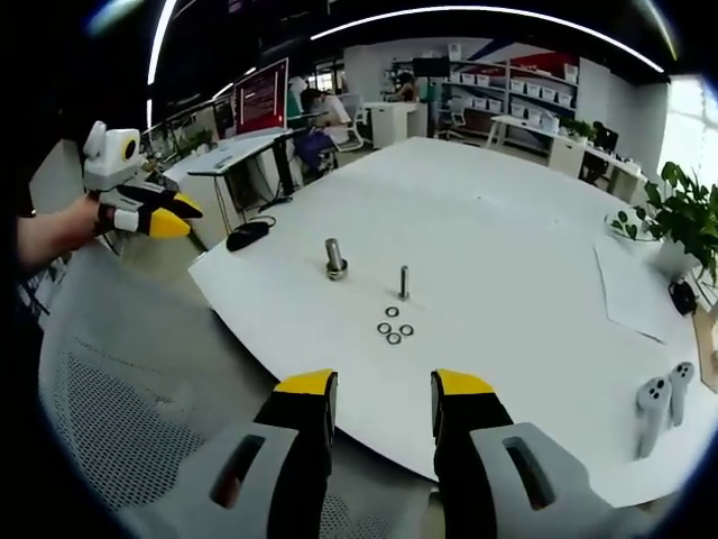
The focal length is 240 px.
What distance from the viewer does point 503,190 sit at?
1.942ft

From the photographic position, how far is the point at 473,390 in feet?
0.260

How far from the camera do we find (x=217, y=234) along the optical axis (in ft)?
5.675

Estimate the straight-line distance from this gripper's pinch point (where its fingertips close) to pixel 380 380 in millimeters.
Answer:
146

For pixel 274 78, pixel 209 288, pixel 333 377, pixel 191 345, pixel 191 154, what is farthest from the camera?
pixel 191 154

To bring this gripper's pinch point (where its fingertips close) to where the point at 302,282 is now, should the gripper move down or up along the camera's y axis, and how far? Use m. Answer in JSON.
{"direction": "up", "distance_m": 0.033}

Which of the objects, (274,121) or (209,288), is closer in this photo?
(209,288)

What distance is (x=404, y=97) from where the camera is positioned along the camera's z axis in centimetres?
357.9

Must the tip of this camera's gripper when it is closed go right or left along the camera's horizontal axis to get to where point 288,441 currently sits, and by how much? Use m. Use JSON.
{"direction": "left", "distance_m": 0.035}

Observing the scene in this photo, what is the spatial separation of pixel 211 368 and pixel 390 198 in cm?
52.5

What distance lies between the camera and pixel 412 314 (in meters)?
0.318

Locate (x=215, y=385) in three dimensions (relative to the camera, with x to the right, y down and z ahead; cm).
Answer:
(-22.5, 16.6, 25.0)

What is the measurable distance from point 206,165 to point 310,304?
59.4 centimetres

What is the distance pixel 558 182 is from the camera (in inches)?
26.22

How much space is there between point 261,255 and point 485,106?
524.1 centimetres

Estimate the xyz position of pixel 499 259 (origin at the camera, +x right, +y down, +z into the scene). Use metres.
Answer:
(0.222, -0.016, 0.383)

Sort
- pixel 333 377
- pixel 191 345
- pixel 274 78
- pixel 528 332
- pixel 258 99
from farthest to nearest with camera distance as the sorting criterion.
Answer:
pixel 258 99 → pixel 274 78 → pixel 191 345 → pixel 528 332 → pixel 333 377

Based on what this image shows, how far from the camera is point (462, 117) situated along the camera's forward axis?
3621 millimetres

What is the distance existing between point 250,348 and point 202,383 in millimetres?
103

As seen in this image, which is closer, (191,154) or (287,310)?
(287,310)

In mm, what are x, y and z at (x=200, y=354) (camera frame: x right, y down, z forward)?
(-281, 137, 286)

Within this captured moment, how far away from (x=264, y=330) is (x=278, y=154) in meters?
0.692

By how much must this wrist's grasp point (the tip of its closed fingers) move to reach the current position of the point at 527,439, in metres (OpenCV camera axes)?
(0.032, -0.007, -0.084)

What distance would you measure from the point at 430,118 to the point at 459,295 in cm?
402.7

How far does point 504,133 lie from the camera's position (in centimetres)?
372.1

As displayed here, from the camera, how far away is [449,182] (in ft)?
2.065
